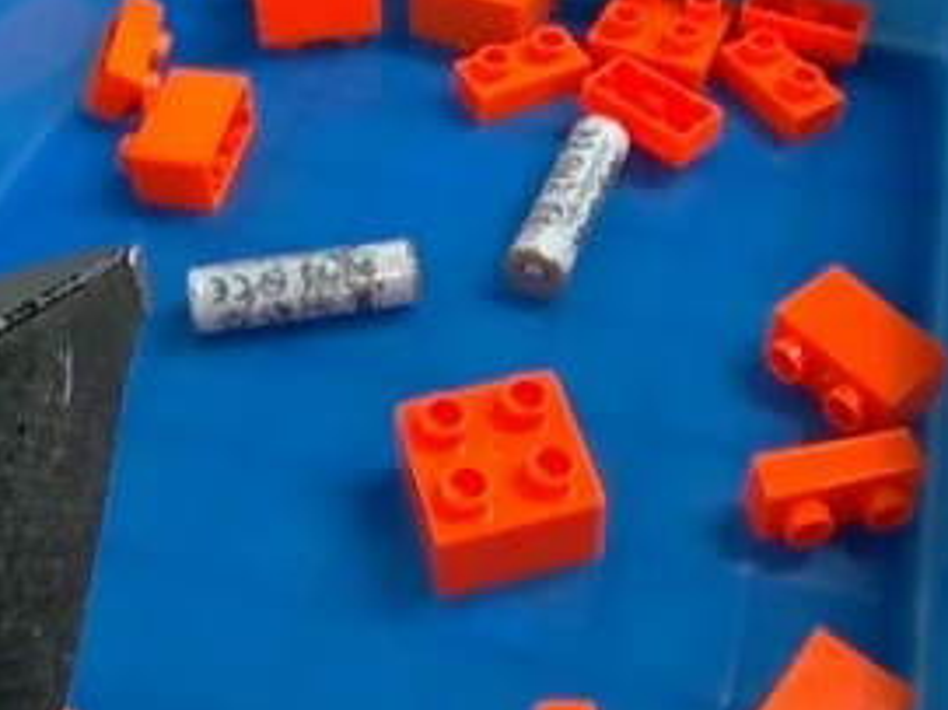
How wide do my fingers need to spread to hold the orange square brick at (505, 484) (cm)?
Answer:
About 3.1 centimetres
